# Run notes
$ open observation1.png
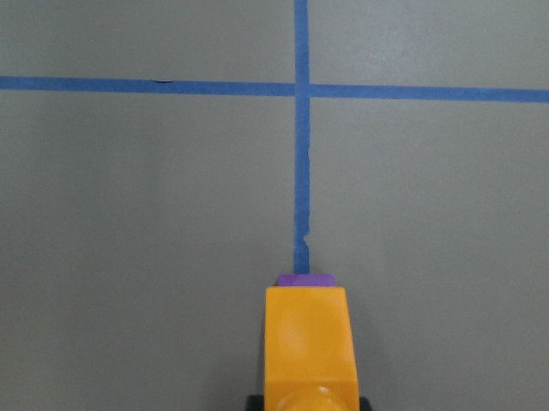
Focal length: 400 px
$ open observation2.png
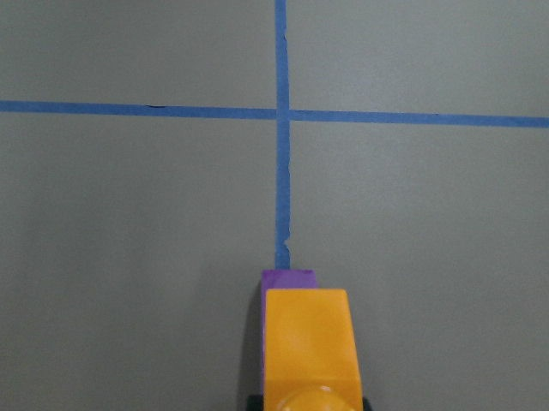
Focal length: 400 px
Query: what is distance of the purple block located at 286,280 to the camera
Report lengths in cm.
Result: 22.0 cm
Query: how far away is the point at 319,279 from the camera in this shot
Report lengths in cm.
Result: 24.9 cm
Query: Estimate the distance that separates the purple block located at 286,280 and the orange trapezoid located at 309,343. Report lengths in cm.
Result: 6.8 cm
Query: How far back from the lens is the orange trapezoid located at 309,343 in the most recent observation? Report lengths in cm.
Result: 15.3 cm
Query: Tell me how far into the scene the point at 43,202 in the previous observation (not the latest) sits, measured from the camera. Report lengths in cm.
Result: 24.9 cm
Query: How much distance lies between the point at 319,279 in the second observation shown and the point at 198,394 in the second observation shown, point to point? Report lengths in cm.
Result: 9.6 cm
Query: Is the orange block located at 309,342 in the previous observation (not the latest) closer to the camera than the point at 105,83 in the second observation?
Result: Yes
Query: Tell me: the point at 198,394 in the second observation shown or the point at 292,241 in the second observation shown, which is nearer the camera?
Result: The point at 198,394 in the second observation shown
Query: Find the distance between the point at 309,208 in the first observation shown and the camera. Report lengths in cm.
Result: 25.2 cm
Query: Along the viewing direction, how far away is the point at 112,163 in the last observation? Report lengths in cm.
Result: 27.8 cm
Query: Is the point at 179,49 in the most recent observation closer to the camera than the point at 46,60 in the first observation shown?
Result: No
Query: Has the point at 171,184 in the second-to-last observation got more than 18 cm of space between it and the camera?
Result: Yes
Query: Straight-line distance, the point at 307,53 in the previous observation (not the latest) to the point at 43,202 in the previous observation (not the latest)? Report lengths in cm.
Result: 20.1 cm
